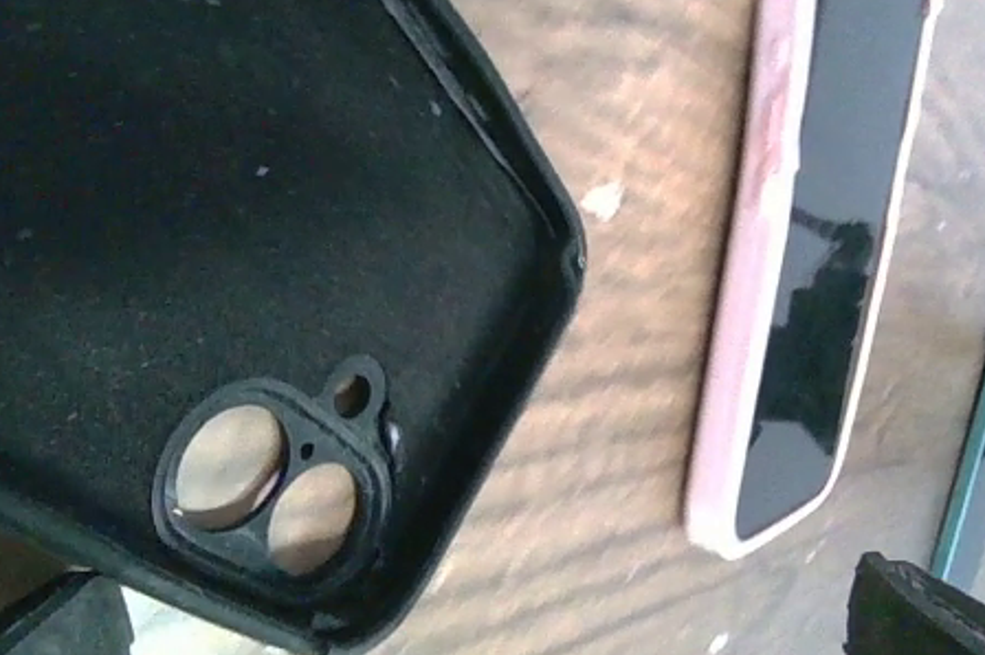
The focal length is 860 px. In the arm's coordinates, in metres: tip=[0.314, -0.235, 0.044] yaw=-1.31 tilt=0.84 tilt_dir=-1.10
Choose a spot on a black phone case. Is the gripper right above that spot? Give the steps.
Black phone case: at (148, 143)
Going straight down, the gripper lands at: (292, 508)
Offset right in the image ≈ -0.015 m
Offset up in the image ≈ 0.051 m
Image right, in the arm's axes = (cos(yaw), sin(yaw)) = (cos(-1.31), sin(-1.31)) = (0.258, -0.966)
Image up, in the arm's axes = (-sin(yaw), cos(yaw)) = (0.966, 0.258)
Move = offset right × image right + offset up × image up = -0.015 × (0.258, -0.966) + 0.051 × (0.966, 0.258) = (0.045, 0.028) m
Goal = tip + move = (0.314, -0.235) + (0.045, 0.028) = (0.359, -0.207) m
Length of the move = √(0.045² + 0.028²) = 0.053 m
Lined up (within 0.02 m)? 0.053 ≥ 0.02, so no
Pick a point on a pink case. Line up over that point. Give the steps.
Pink case: at (783, 45)
Going straight down, the gripper lands at: (292, 508)
Offset right in the image ≈ 0.123 m
Offset up in the image ≈ 0.062 m
Image right, in the arm's axes = (cos(yaw), sin(yaw)) = (cos(-1.31), sin(-1.31)) = (0.258, -0.966)
Image up, in the arm's axes = (-sin(yaw), cos(yaw)) = (0.966, 0.258)
Move = offset right × image right + offset up × image up = 0.123 × (0.258, -0.966) + 0.062 × (0.966, 0.258) = (0.092, -0.103) m
Goal = tip + move = (0.314, -0.235) + (0.092, -0.103) = (0.406, -0.338) m
Length of the move = √(0.092² + (-0.103)²) = 0.138 m
Lined up already (within 0.02 m)? 0.138 ≥ 0.02, so no
